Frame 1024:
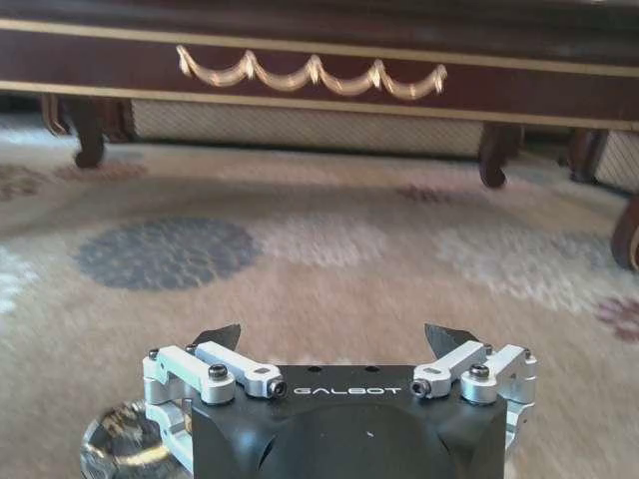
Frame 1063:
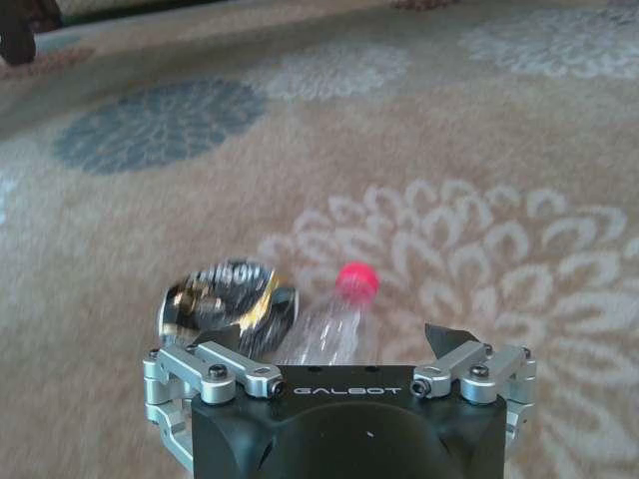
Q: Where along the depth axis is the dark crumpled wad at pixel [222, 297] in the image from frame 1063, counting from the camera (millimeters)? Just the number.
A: 300
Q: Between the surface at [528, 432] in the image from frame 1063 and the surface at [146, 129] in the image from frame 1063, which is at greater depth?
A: surface at [146, 129] in the image from frame 1063
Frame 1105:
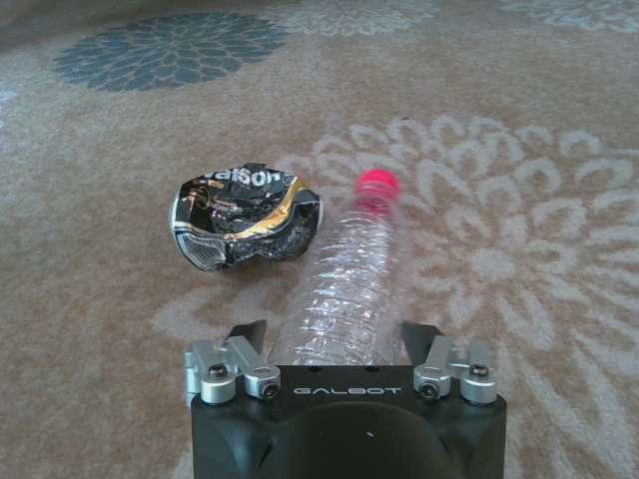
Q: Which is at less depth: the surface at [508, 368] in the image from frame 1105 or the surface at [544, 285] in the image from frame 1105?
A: surface at [508, 368] in the image from frame 1105
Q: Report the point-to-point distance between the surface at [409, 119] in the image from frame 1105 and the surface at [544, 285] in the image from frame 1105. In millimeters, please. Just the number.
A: 240
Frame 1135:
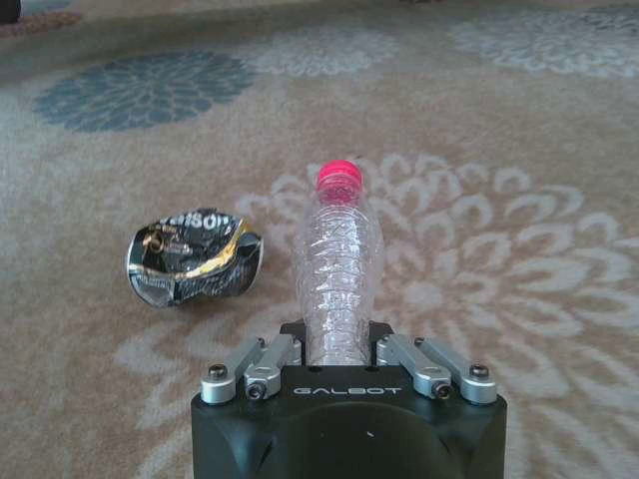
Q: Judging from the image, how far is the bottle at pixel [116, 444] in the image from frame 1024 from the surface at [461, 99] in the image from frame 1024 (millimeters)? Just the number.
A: 718
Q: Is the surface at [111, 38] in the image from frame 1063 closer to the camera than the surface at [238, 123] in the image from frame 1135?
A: no
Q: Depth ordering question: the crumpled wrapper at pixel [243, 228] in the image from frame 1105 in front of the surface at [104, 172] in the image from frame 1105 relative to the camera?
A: yes
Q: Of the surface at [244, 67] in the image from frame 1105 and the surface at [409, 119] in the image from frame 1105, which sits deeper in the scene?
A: surface at [244, 67] in the image from frame 1105
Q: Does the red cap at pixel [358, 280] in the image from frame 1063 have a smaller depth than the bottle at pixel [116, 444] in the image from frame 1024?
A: yes
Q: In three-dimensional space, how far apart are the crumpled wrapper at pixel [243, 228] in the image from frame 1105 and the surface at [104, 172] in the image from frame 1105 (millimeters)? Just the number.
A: 211
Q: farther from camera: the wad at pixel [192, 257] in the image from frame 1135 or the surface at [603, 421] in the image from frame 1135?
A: wad at pixel [192, 257] in the image from frame 1135
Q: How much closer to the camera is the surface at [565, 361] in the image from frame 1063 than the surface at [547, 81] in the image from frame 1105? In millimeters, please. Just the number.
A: 211
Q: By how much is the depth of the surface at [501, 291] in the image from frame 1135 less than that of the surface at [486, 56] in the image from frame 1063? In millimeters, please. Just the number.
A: 428
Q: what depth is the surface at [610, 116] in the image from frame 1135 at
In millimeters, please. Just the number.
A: 516
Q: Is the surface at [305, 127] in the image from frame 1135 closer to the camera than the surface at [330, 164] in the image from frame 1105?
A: no
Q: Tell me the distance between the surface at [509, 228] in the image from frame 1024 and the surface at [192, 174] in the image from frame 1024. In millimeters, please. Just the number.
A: 1061
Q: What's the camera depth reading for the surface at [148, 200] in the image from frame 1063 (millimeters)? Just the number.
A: 492
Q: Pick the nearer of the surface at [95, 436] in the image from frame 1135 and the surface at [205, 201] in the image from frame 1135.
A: surface at [95, 436] in the image from frame 1135
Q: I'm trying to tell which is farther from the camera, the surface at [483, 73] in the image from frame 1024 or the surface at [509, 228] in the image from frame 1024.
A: surface at [509, 228] in the image from frame 1024
